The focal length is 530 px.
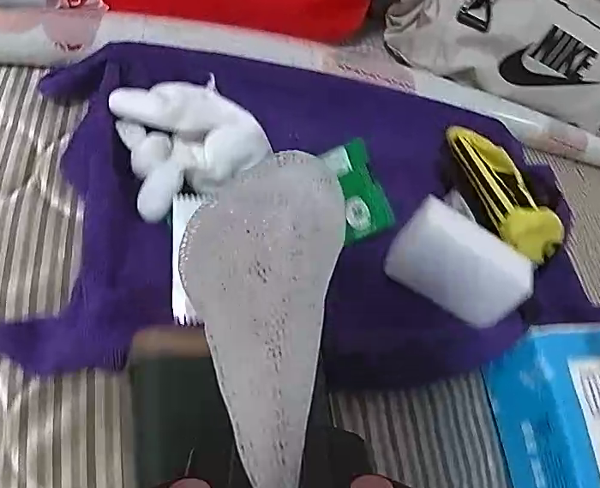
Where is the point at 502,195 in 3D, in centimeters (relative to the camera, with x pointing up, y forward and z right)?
(3.3, 33.3, 13.6)

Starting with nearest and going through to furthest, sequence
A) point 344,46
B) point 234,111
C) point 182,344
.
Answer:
1. point 182,344
2. point 234,111
3. point 344,46

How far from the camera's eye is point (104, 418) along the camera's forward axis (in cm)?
22.1

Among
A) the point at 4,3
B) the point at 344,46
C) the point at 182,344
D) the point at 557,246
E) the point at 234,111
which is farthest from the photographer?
the point at 344,46

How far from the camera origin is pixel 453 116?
0.413m

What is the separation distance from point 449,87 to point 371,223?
19.2 centimetres

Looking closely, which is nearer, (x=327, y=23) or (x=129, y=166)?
(x=129, y=166)

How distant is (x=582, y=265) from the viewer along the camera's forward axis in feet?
1.434

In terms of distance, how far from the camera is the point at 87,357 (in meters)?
0.200

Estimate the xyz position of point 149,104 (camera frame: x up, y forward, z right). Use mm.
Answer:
(75, 268, -80)

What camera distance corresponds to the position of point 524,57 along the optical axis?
447 mm

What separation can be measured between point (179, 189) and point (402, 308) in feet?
0.483

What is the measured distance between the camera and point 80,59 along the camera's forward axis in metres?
0.309

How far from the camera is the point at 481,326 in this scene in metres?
0.312

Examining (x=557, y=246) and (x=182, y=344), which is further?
(x=557, y=246)

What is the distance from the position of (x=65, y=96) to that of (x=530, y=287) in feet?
1.009

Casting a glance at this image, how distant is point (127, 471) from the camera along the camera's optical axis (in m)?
0.212

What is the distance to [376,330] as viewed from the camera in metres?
0.259

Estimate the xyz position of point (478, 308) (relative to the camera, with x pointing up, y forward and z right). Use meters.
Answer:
(-0.039, 0.308, 0.109)

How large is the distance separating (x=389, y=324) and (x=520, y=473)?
4.82 inches

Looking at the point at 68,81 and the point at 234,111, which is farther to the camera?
the point at 68,81

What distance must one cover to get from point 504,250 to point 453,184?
0.088 meters
